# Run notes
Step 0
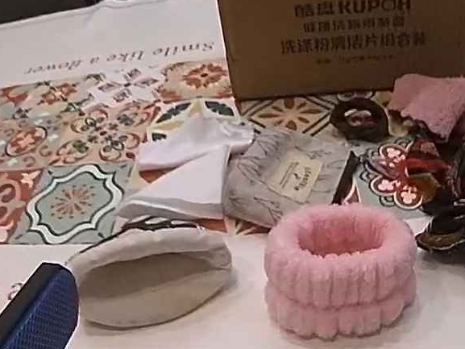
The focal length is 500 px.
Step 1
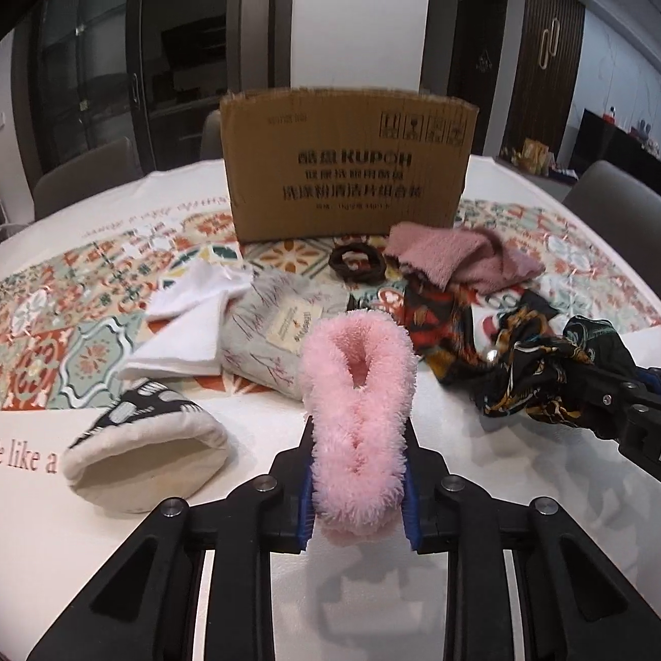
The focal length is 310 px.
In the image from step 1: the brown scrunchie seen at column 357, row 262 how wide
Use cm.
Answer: roughly 5.1 centimetres
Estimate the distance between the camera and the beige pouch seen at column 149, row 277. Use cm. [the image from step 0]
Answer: That's 27.8 centimetres.
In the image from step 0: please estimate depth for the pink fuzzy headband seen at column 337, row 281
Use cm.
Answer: 23.9 centimetres, roughly.
